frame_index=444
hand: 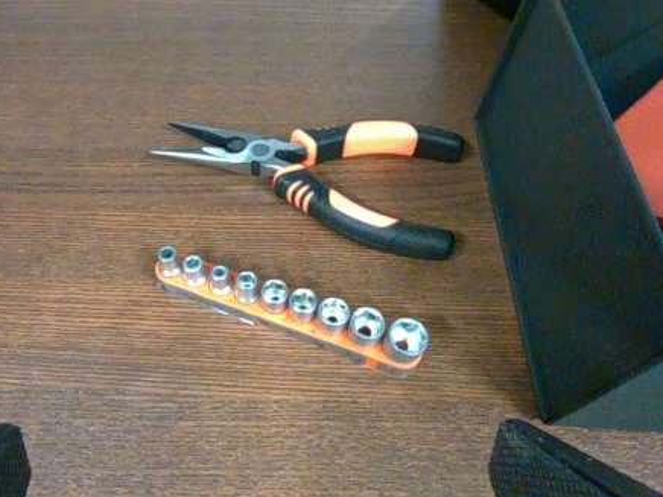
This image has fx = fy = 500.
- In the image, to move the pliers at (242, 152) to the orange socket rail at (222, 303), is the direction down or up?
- down
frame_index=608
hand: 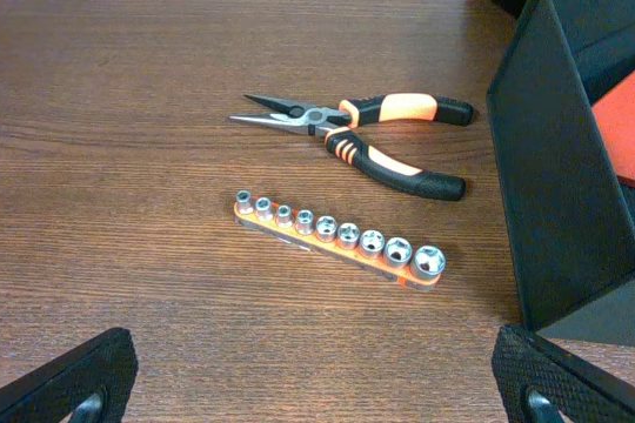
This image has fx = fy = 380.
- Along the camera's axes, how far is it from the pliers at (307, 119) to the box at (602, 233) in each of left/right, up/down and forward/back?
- 0.113 m right / 0.071 m down / 0.121 m back
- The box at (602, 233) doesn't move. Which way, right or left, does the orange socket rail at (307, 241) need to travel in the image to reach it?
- right
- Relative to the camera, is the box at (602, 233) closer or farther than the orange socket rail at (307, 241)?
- closer
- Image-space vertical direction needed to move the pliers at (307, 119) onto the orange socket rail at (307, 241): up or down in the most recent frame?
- down
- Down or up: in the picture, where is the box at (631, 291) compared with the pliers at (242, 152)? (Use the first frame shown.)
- down
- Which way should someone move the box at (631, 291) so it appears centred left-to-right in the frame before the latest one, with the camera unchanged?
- left
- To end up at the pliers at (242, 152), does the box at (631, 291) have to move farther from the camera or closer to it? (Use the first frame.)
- farther
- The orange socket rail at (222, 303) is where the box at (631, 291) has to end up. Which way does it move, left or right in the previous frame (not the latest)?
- left
